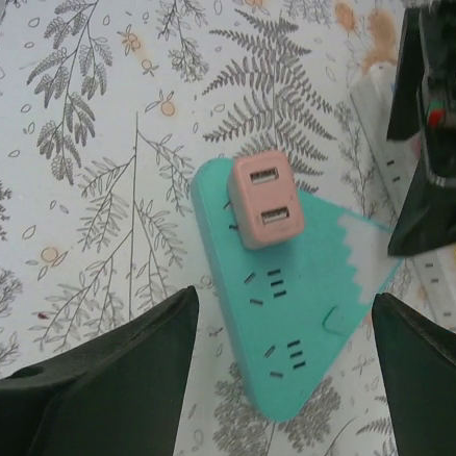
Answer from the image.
Q: What is the remaining forward travel for the fingers to reach the plug at pixel <262, 193>? (in centimetres) Roughly is fine. Don't use digits.
A: Five centimetres
Q: Tell me the sideways offset of the plug at pixel <262, 193> relative to the end effector. (in centimetres) Roughly is fine. Don't use digits.
A: Left: one centimetre
